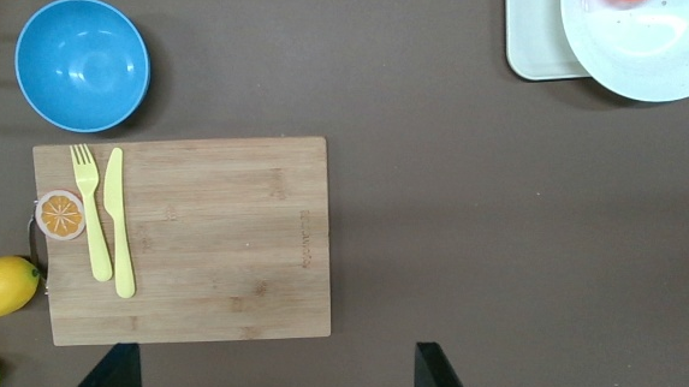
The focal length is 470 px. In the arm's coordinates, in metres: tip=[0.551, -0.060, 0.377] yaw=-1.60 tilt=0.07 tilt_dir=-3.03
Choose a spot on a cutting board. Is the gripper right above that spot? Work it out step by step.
Cutting board: at (227, 214)
Spot straight below the gripper: (296, 181)
Offset right in the image ≈ -0.079 m
Offset up in the image ≈ -0.036 m
Image right, in the arm's axes = (cos(yaw), sin(yaw)) = (cos(-1.60), sin(-1.60)) = (-0.029, -1.000)
Image up, in the arm's axes = (-sin(yaw), cos(yaw)) = (1.000, -0.029)
Move = offset right * image right + offset up * image up = -0.079 * (-0.029, -1.000) + (-0.036) * (1.000, -0.029) = (-0.034, 0.080) m
New position = tip + move = (0.551, -0.060) + (-0.034, 0.080) = (0.517, 0.020) m
Length of the move = sqrt((-0.034)^2 + 0.080^2) = 0.087 m
Lined up (within 0.02 m)? 0.087 >= 0.02, so no
